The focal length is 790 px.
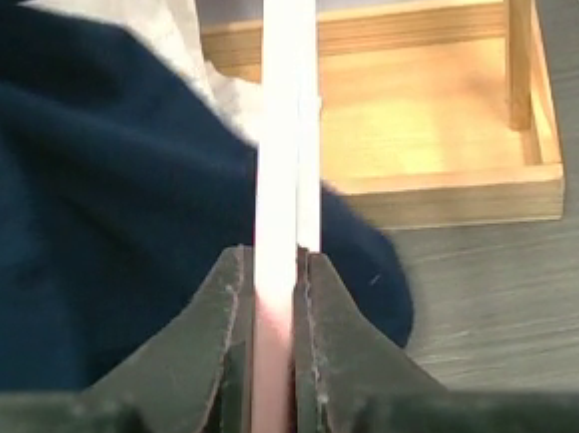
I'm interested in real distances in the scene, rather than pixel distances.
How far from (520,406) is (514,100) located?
667 millimetres

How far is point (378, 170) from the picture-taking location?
69.9 centimetres

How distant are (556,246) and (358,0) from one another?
1.266 feet

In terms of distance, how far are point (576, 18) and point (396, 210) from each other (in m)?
0.30

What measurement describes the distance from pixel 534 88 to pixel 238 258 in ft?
1.85

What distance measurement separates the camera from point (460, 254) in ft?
2.09

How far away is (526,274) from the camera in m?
0.61

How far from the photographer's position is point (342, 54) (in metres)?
0.80

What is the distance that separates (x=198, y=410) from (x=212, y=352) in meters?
0.02

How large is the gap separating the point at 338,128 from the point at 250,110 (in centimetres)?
9.5

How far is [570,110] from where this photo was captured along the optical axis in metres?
0.70

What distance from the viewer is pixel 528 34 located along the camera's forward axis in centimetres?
59.9

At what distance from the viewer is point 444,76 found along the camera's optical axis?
75.2 cm

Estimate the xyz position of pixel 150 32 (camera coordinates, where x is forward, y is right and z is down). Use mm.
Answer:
(622, -111, -148)

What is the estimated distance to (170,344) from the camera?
97 millimetres

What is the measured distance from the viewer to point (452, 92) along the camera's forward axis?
738mm

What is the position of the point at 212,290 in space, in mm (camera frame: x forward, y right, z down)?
(119, -12, 11)

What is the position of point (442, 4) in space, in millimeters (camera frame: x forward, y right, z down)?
(749, 148, -205)
